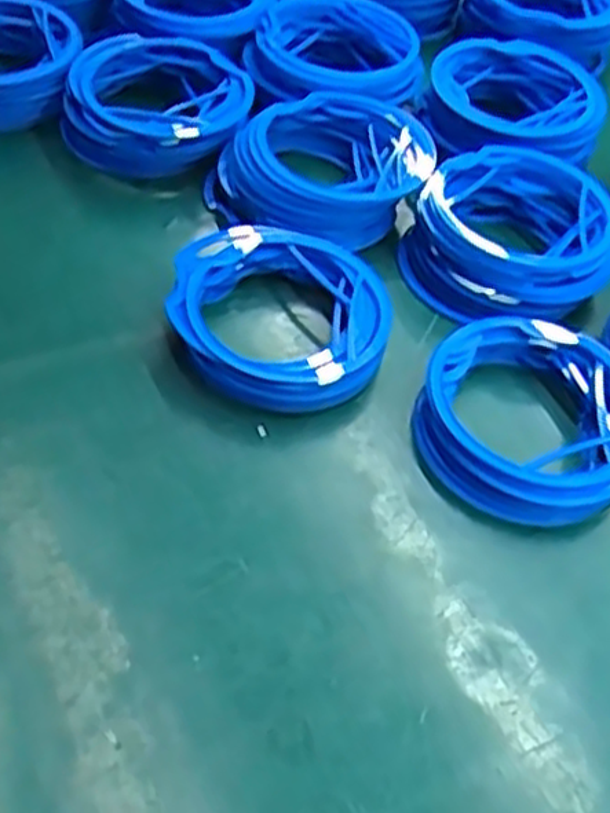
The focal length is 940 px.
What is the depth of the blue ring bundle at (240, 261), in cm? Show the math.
Edge pixels: (166, 316), (392, 316)
True span ≈ 10.7 cm
Span in the image = 392 − 166 = 226 px
Depth = focal length × true span ÷ span in the image = 940 × 10.7 ÷ 226 = 44.5 cm
